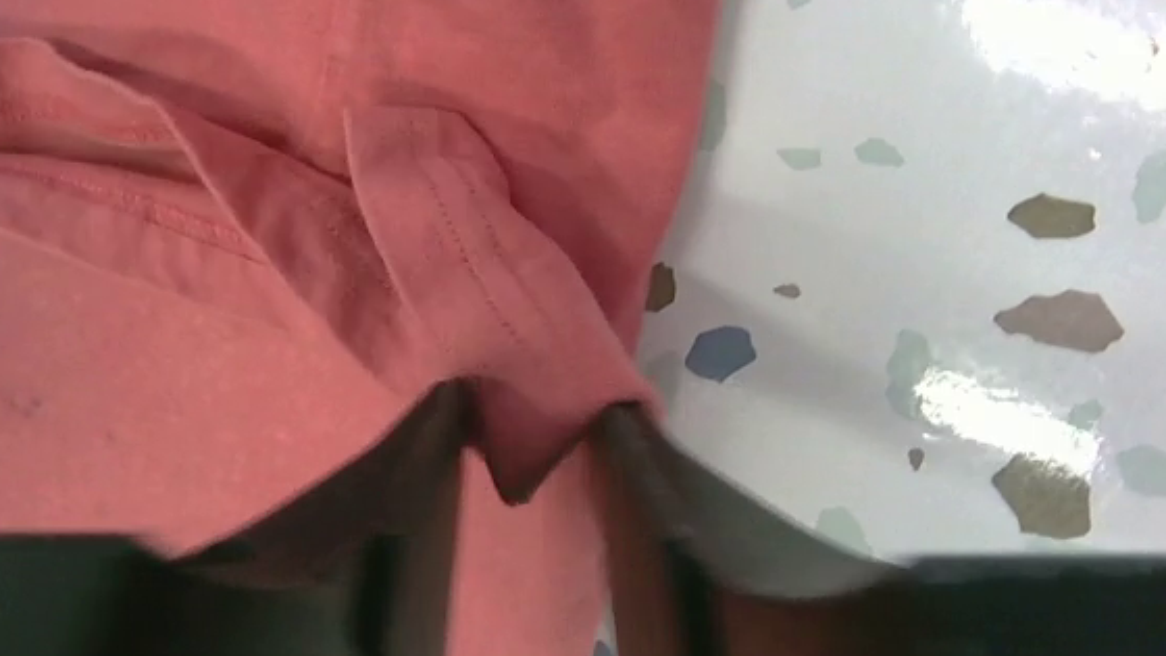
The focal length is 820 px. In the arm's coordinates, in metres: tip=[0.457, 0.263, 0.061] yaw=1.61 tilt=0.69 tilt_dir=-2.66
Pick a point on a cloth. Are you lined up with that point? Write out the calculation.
Cloth: pixel (275, 105)
Spot straight below the gripper: (527, 398)
Offset right in the image ~ -0.071 m
Offset up in the image ~ 0.051 m
Image right, in the arm's axes = (cos(yaw), sin(yaw)) = (cos(1.61), sin(1.61)) = (-0.039, 0.999)
Image up, in the arm's axes = (-sin(yaw), cos(yaw)) = (-0.999, -0.039)
Move = offset right * image right + offset up * image up = -0.071 * (-0.039, 0.999) + 0.051 * (-0.999, -0.039) = (-0.048, -0.073) m
Target = tip + move = (0.457, 0.263) + (-0.048, -0.073) = (0.409, 0.190) m
Length of the move = sqrt((-0.048)**2 + (-0.073)**2) = 0.087 m
Lined up (within 0.02 m)? 0.087 >= 0.02, so no
